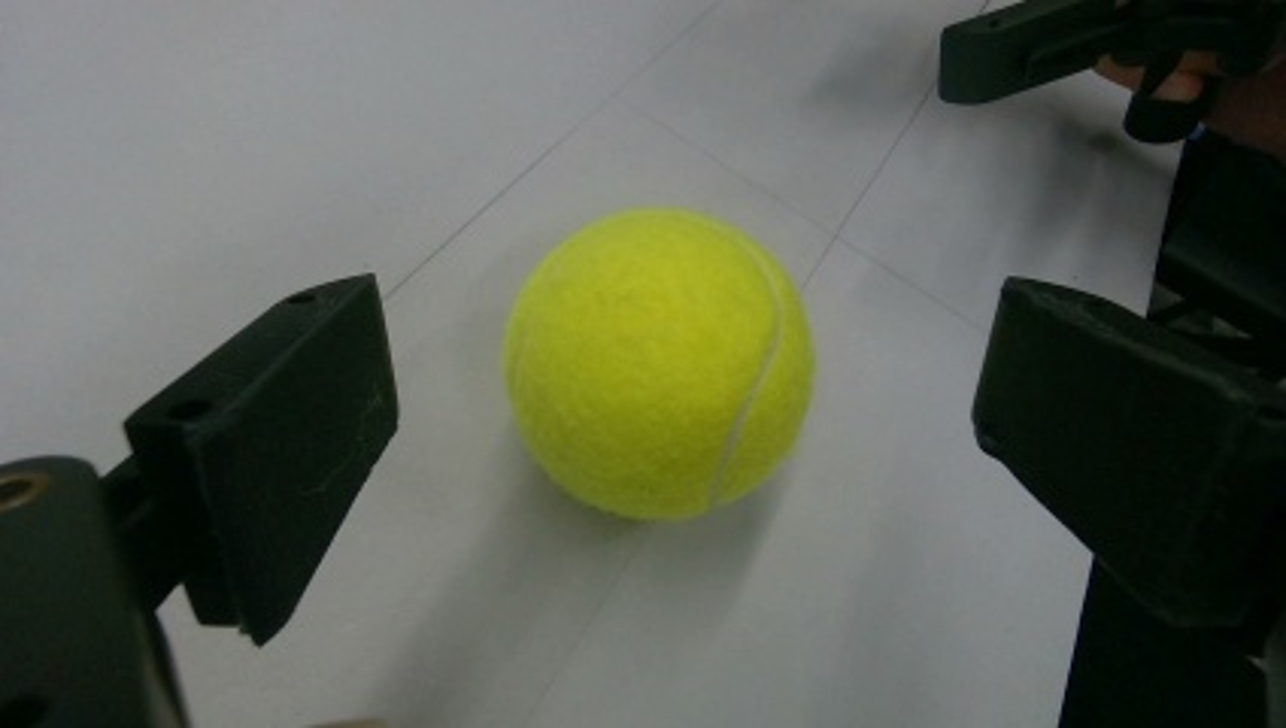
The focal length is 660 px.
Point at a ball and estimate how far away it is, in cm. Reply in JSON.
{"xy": [659, 365], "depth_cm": 11.6}
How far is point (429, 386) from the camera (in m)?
0.168
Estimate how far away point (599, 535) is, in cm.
16.0
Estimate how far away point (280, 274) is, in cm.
17.3
